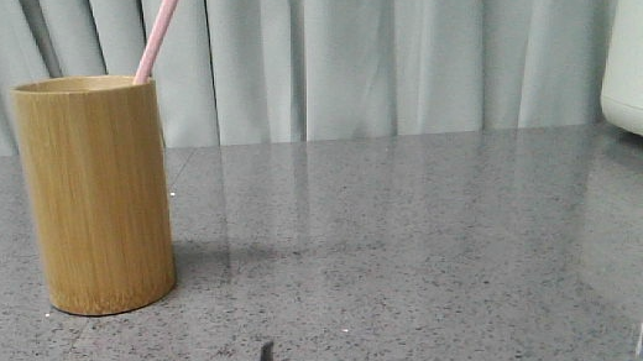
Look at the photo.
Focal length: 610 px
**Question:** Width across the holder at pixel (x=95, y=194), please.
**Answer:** Roughly 0.077 meters.

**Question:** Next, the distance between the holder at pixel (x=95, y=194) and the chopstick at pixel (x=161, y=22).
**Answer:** Roughly 0.101 meters.

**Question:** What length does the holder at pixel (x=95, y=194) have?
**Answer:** Roughly 0.151 meters.

